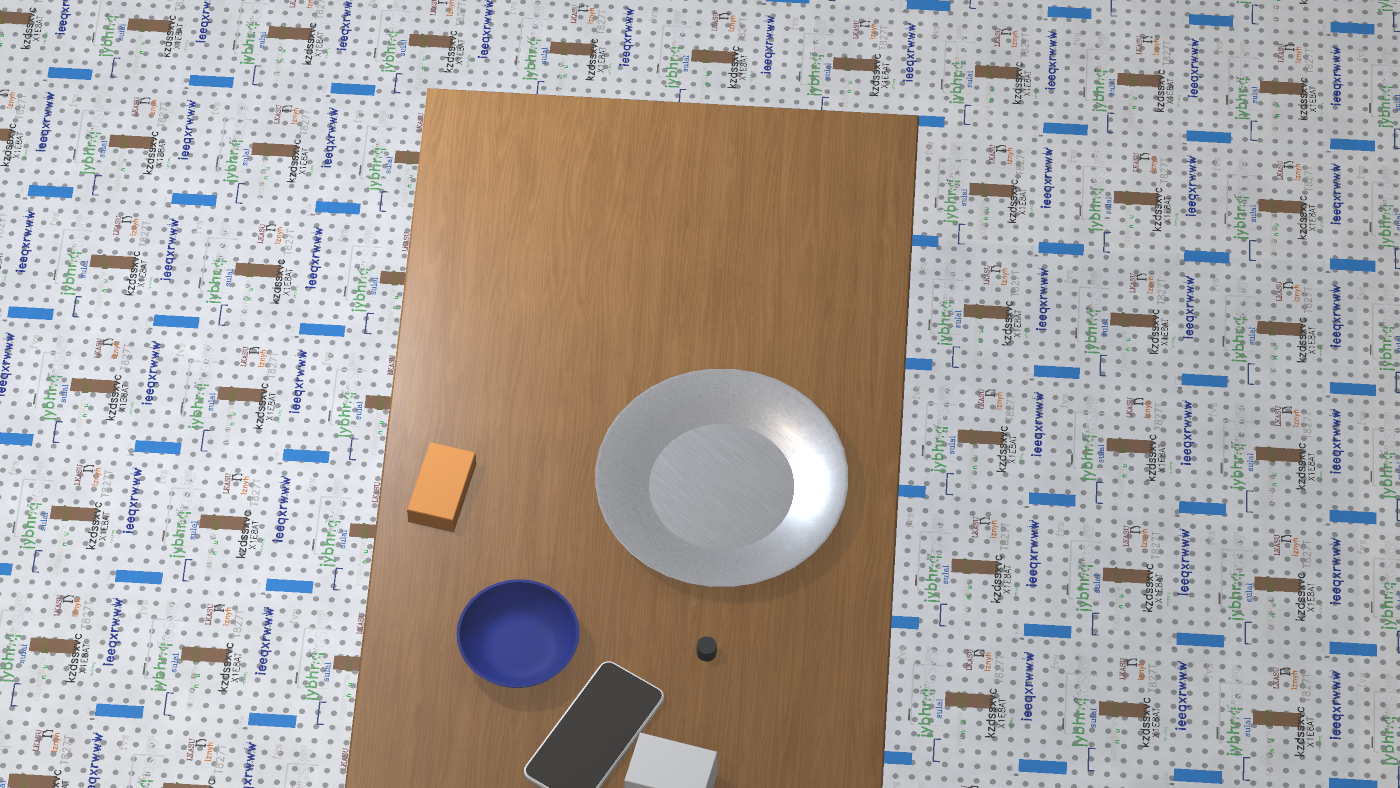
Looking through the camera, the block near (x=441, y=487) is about 4.9 m away.
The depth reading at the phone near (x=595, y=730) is 4.8 m.
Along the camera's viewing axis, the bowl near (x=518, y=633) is 4.8 m out.
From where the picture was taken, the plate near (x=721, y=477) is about 4.9 m away.
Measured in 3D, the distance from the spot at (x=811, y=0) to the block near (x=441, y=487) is 1.3 m.
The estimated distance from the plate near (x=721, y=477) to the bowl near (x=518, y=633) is 0.3 m.
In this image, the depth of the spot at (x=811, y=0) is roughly 6.0 m.
